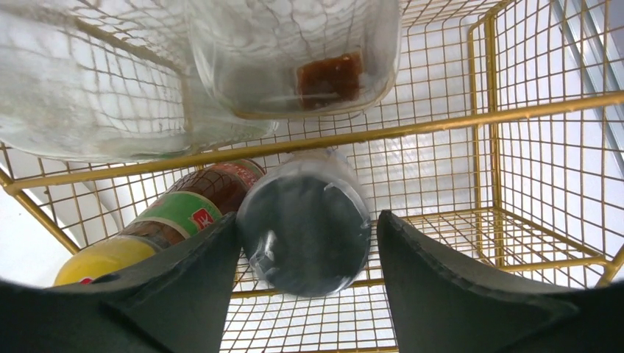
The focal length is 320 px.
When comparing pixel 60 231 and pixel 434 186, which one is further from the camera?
pixel 434 186

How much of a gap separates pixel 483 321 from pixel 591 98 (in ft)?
0.268

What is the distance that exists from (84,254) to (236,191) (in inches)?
3.34

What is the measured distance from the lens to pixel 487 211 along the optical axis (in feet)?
0.955

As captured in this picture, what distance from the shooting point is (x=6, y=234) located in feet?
1.188

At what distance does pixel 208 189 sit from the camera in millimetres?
160

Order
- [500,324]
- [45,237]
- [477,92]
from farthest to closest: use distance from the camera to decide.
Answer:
[45,237] → [477,92] → [500,324]

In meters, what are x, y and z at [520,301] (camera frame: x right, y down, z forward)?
(0.033, 0.019, 0.050)

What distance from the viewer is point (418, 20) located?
0.262 metres

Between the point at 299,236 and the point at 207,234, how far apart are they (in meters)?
0.035

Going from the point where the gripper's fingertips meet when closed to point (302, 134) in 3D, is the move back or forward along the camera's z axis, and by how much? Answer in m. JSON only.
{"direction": "forward", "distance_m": 0.138}

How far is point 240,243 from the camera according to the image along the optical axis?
0.131 meters

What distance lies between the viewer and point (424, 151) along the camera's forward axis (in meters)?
0.294

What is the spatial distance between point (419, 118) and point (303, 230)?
201 millimetres

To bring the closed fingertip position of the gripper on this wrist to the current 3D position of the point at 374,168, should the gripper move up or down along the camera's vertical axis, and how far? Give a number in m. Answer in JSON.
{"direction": "up", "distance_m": 0.028}

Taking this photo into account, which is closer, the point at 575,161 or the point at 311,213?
the point at 311,213

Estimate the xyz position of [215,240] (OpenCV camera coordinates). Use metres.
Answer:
(-0.033, 0.021, 0.110)

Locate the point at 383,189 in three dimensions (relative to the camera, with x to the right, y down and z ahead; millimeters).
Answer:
(68, 10, 305)

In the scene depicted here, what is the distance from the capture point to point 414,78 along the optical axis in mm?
276

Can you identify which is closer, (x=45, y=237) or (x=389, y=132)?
(x=389, y=132)

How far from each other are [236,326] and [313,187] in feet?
0.976

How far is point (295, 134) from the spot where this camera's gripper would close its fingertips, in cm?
15.3

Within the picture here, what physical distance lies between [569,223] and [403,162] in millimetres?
167

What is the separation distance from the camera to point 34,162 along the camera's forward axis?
0.954ft

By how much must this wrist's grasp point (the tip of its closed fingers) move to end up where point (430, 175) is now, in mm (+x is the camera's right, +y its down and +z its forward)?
(112, -22, 148)

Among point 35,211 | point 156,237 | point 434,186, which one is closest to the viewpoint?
point 156,237

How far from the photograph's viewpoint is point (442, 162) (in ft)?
0.967
